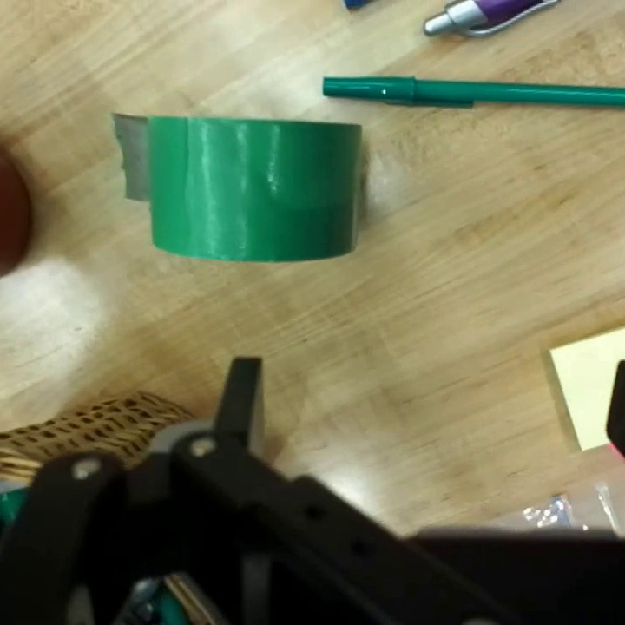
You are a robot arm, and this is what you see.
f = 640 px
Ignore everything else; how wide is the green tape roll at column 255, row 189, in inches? Best guess: 1.9 inches.
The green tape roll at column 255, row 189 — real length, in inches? 3.9 inches or so.
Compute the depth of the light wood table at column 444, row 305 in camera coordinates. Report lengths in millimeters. Estimated at 303 millimeters.
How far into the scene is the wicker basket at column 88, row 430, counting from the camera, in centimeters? Its depth is about 26.7 centimeters.
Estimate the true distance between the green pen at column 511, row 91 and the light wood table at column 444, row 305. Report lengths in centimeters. Somewhere around 9.8 centimeters.
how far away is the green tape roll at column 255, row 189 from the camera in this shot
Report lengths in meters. 0.213 meters from the camera.
